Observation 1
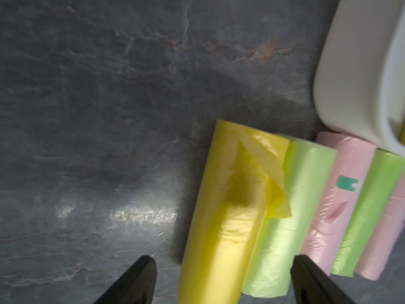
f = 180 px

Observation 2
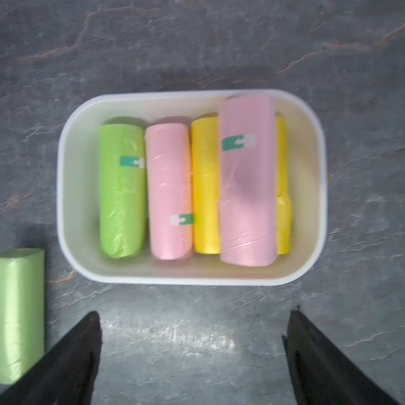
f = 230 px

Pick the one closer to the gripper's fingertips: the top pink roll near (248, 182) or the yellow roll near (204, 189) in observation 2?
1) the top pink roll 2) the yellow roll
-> 1)
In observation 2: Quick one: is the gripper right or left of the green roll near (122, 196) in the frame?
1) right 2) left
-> 1)
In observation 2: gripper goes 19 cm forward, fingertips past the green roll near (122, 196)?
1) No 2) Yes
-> 2)
